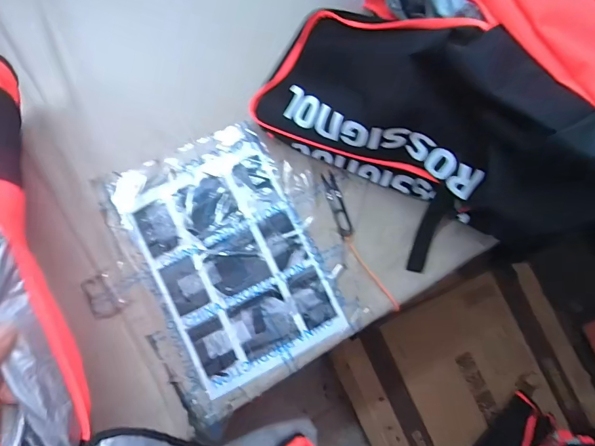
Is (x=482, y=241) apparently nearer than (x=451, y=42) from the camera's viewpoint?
No

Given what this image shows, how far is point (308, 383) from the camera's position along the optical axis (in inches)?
46.76

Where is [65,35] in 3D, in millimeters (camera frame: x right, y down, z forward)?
(-332, -269, 557)

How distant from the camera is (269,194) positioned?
0.56 metres

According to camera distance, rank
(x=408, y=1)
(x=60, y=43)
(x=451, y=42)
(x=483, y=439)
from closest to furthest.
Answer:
(x=451, y=42), (x=408, y=1), (x=60, y=43), (x=483, y=439)

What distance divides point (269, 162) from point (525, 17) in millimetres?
346

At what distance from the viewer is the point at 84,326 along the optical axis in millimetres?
515

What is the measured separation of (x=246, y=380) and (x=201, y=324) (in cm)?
9.6

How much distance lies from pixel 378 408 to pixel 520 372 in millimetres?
441

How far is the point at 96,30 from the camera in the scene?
1.864 ft

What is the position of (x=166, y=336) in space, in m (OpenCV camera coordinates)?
(-0.176, 0.152, 0.522)

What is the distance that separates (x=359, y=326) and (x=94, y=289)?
362 millimetres

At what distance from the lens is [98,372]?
0.51 m

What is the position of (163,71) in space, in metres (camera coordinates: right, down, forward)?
(-0.203, -0.229, 0.586)

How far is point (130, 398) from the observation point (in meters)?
0.51

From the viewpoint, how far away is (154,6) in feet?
1.94

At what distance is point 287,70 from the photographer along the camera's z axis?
0.53m

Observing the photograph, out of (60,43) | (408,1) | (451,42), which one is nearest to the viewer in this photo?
(451,42)

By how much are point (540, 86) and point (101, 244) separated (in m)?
0.54

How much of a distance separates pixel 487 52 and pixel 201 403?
0.53 metres

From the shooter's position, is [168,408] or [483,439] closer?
[168,408]

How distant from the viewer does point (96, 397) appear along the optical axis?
0.51m
